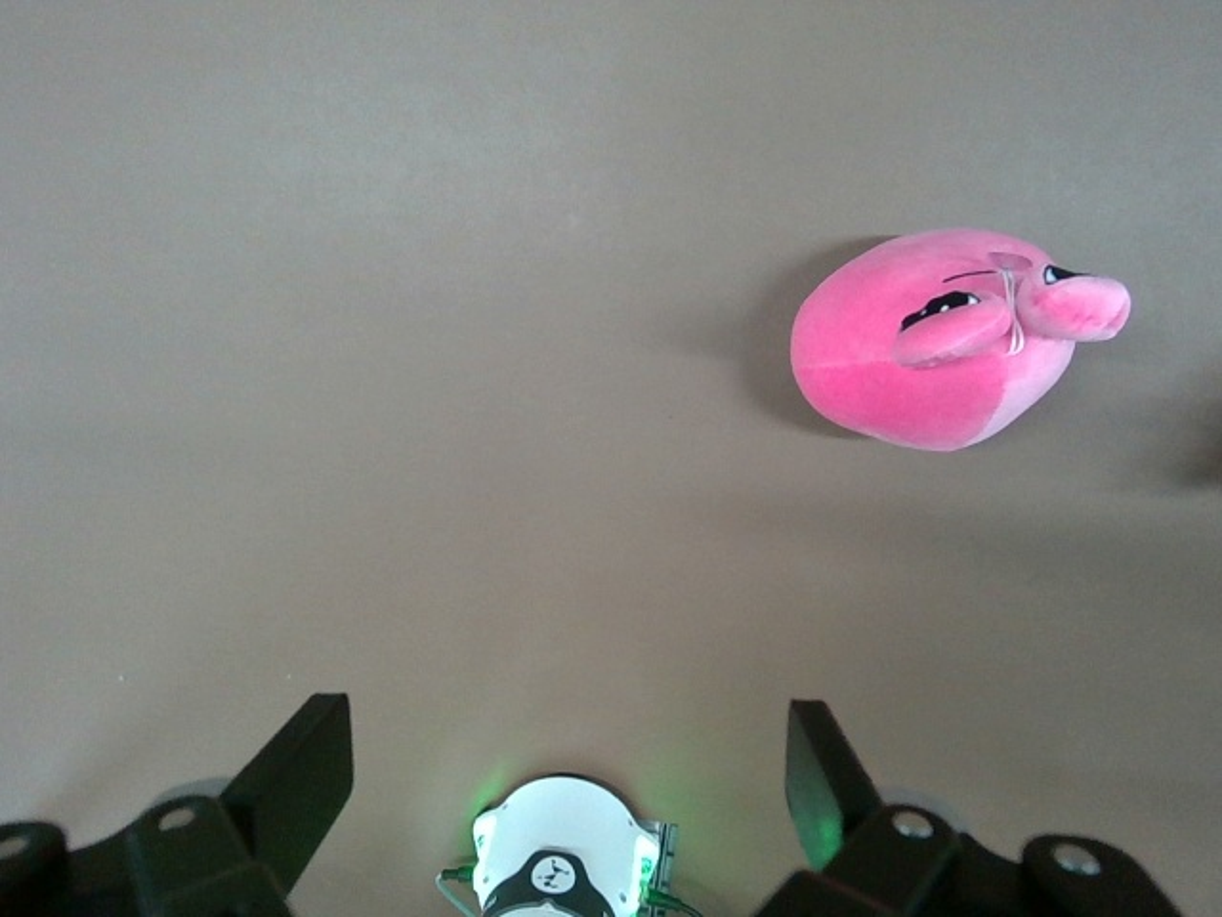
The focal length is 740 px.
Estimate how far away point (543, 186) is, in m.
0.554
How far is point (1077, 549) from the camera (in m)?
0.587
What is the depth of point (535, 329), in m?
0.584
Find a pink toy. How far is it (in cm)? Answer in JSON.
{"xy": [944, 329], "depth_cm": 38.8}
